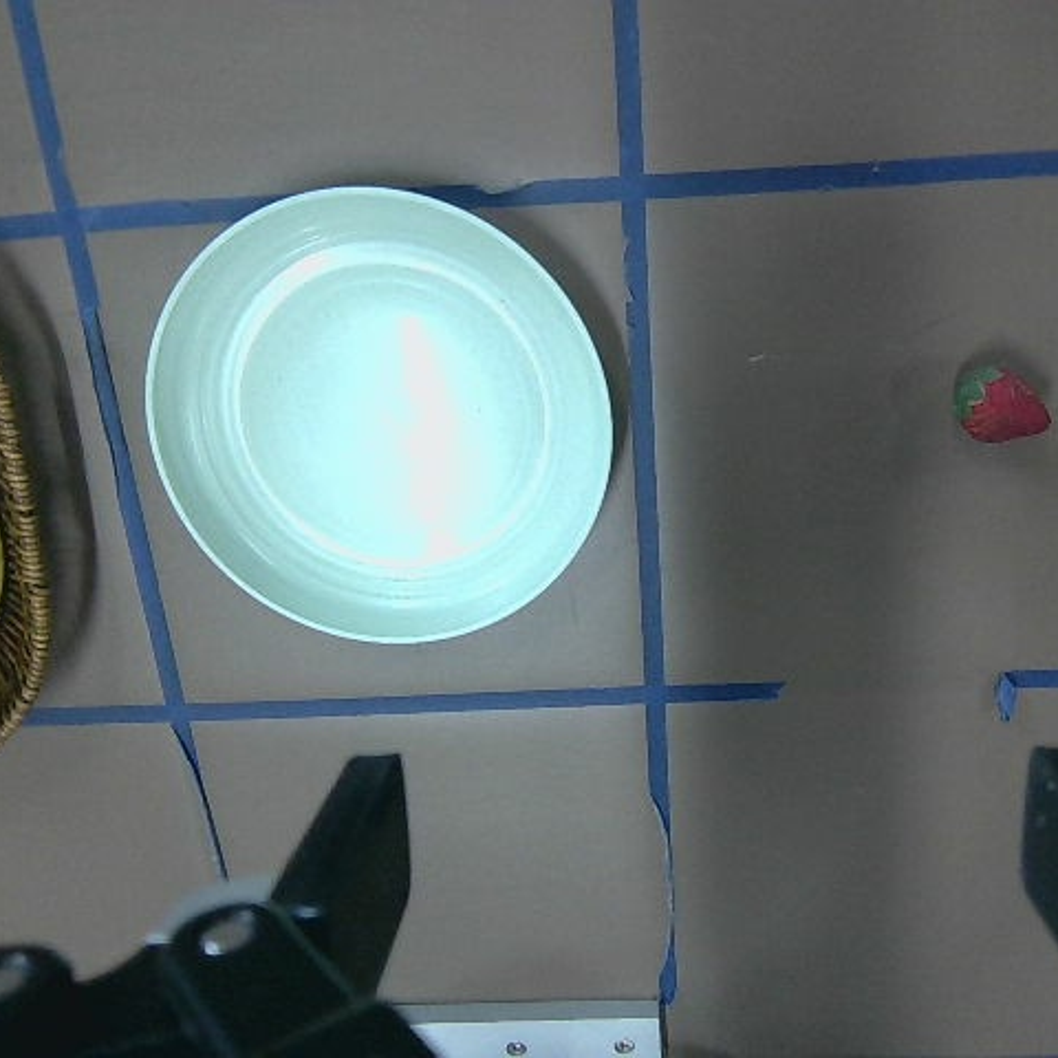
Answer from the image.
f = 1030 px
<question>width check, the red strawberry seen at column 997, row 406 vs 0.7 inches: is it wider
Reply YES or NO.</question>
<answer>YES</answer>
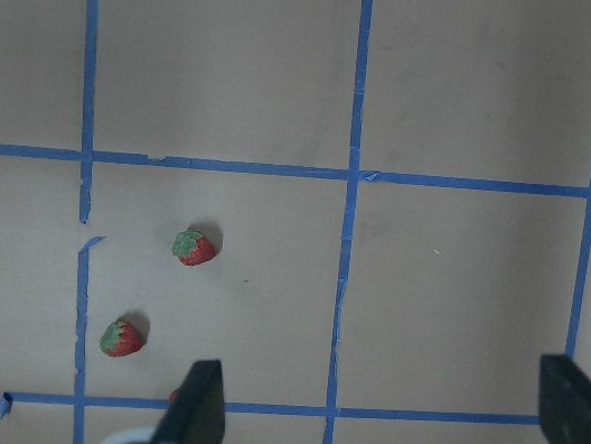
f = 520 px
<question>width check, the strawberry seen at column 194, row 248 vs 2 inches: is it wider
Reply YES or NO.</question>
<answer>NO</answer>
